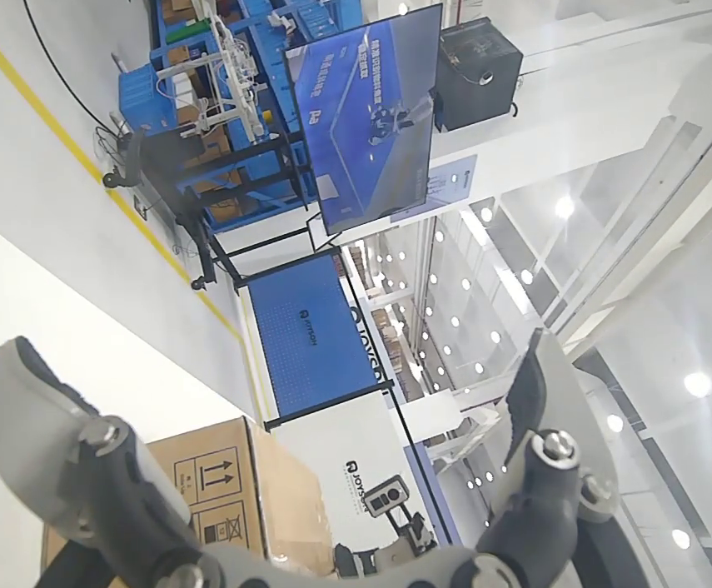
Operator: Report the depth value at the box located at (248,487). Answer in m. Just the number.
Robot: 0.266
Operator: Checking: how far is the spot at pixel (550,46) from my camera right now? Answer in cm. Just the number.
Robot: 353.8
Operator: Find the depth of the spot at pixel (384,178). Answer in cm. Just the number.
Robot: 279.5
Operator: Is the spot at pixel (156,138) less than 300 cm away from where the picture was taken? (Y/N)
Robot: Y
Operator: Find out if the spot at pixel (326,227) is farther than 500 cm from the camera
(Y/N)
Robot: N
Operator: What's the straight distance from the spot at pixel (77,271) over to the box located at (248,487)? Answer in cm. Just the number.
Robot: 162.0
